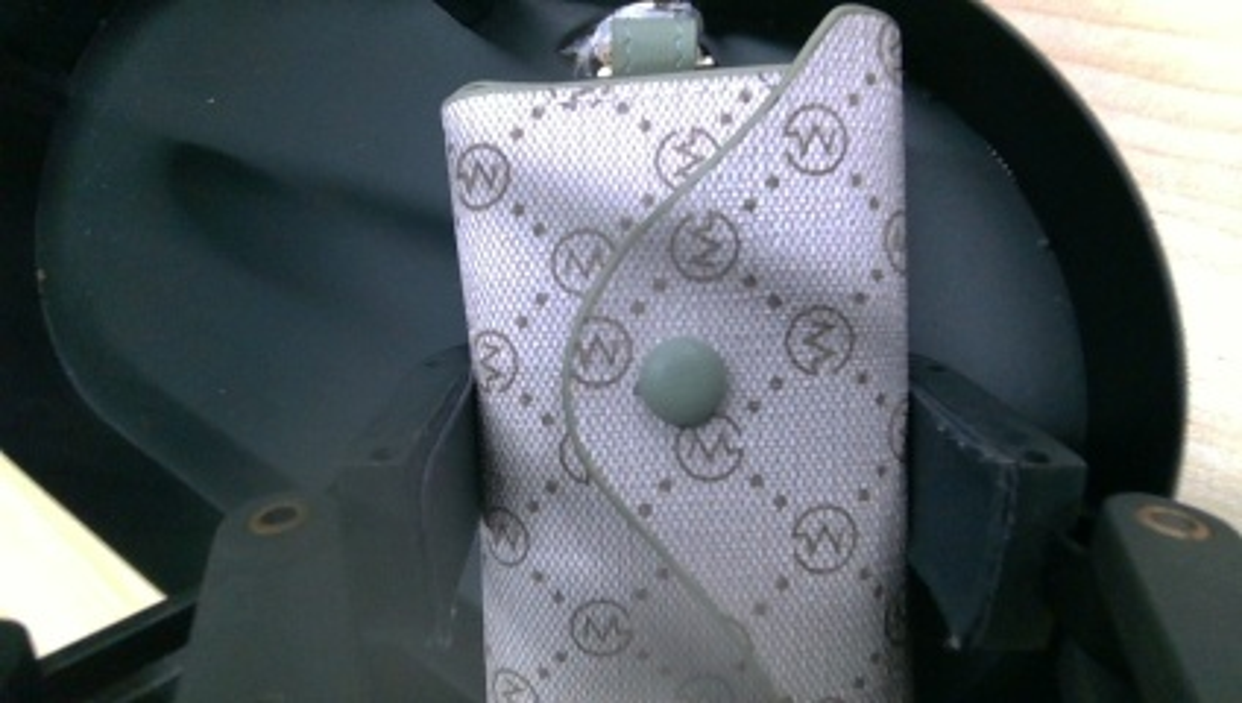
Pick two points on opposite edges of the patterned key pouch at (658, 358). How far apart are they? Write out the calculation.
Real span ≈ 5.4 cm
Opposite edges: (475, 363), (903, 353)
Apparent span = √((903 − 475)² + (363 − 353)²) = 428 px
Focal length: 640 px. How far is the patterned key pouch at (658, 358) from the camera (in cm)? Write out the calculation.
Distance from the camera = focal length × real span / apparent span = 640 × 5.4 / 428 = 8.1 cm
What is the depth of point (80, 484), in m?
0.154
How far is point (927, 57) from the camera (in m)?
0.098
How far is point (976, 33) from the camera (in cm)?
8.3
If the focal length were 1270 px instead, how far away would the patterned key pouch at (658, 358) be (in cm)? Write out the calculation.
Distance from the camera = focal length × real span / apparent span = 1270 × 5.4 / 428 = 16.0 cm
